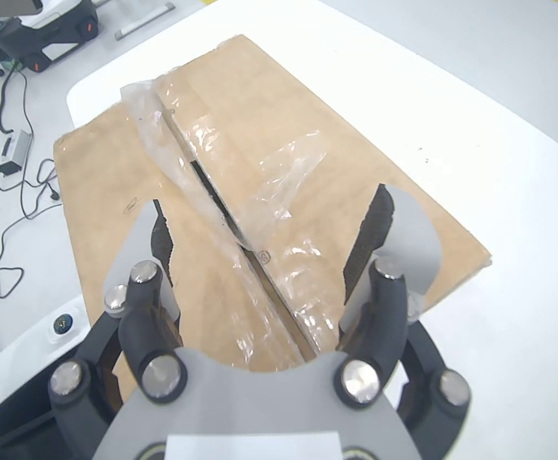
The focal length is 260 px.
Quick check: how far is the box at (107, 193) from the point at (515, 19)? 81.3 inches.
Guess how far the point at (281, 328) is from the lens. 6.4 inches.
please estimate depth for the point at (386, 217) 3.7 inches.
